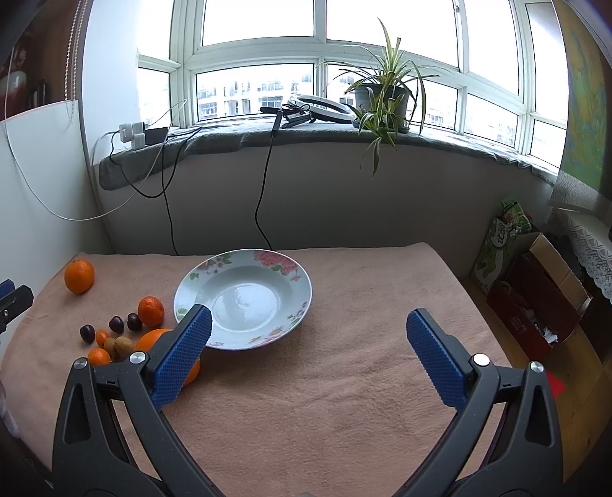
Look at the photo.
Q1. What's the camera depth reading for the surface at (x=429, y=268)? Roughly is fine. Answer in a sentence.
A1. The distance from the camera to the surface at (x=429, y=268) is 36 centimetres.

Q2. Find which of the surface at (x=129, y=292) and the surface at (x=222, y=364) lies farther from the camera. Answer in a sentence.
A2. Between the surface at (x=222, y=364) and the surface at (x=129, y=292), the one that lies farther from the camera is the surface at (x=129, y=292).

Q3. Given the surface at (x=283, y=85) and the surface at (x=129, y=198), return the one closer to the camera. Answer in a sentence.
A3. From the camera's viewpoint, the closer of the surface at (x=283, y=85) and the surface at (x=129, y=198) is the surface at (x=129, y=198).

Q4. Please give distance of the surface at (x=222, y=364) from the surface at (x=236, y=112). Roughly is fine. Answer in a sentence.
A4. The distance from the surface at (x=222, y=364) to the surface at (x=236, y=112) is 124 centimetres.

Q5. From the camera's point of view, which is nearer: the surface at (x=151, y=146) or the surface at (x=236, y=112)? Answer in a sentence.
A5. Weighing the surface at (x=151, y=146) against the surface at (x=236, y=112) for camera distance, the nearer is the surface at (x=151, y=146).

